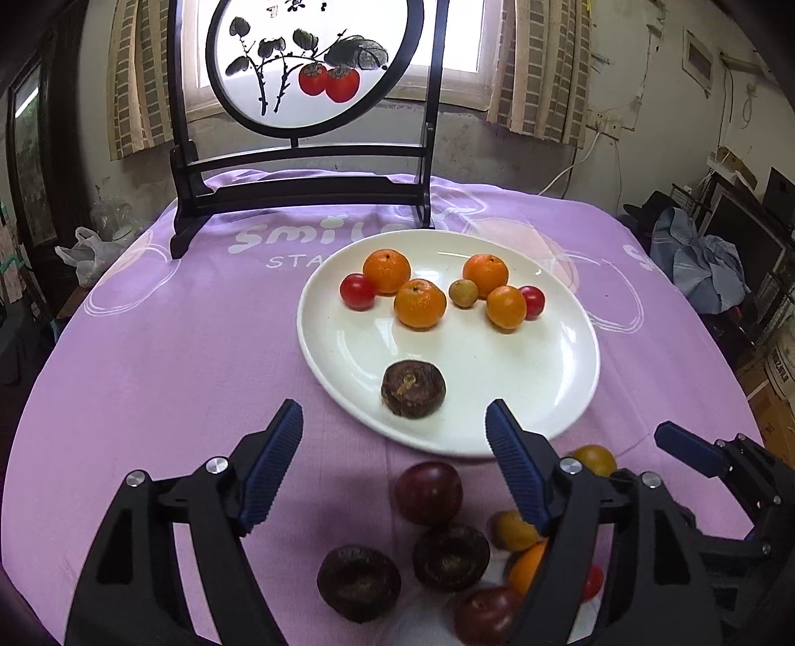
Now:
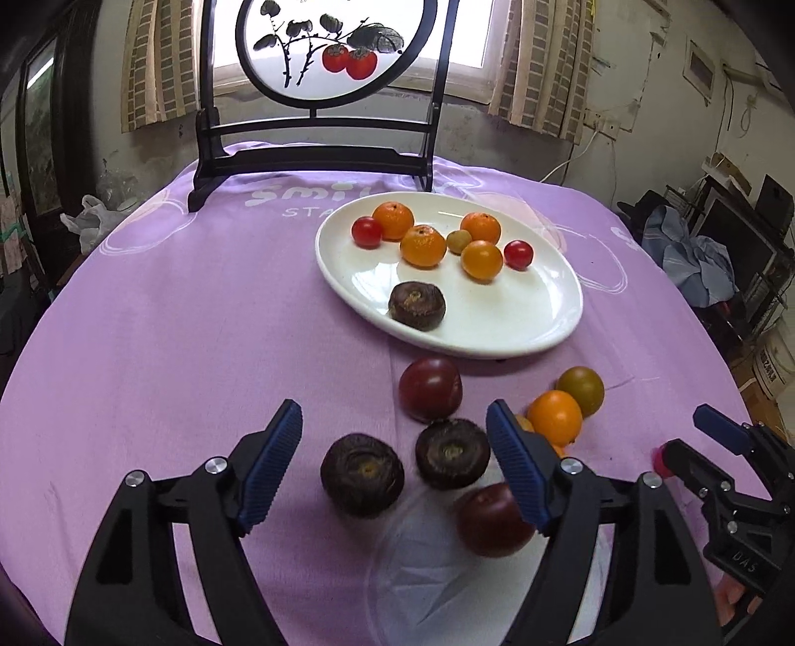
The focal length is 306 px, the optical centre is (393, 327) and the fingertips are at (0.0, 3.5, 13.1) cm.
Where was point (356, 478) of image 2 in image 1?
[352, 591]
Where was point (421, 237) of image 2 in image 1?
[415, 295]
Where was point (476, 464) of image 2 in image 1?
[474, 571]
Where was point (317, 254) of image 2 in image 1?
[299, 329]
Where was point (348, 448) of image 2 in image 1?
[343, 561]
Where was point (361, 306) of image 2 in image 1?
[349, 401]
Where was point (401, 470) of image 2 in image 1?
[398, 578]
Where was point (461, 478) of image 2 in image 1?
[458, 585]
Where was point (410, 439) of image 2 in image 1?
[408, 541]
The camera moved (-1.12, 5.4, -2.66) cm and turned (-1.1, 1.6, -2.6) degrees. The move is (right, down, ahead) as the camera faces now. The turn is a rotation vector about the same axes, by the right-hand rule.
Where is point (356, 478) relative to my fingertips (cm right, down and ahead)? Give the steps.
Match in image 1: (352, 591)
Lens distortion: too large to triangulate
Depth by eye ≈ 13.8 cm
Right of the camera ≈ -1.9 cm
Down from the camera ≈ 7.5 cm
From the fingertips = (right, down, depth) - fingertips = (-1.9, 7.5, 13.8) - (0.0, 3.5, 13.1) = (-1.9, 4.0, 0.7) cm
Between the fingers? no
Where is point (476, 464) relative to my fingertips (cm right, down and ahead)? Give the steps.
Match in image 1: (474, 571)
Lens distortion: too large to triangulate
Depth by eye ≈ 14.9 cm
Right of the camera ≈ 4.5 cm
Down from the camera ≈ 7.4 cm
From the fingertips = (right, down, depth) - fingertips = (4.5, 7.4, 14.9) - (0.0, 3.5, 13.1) = (4.5, 3.9, 1.8) cm
Between the fingers? no
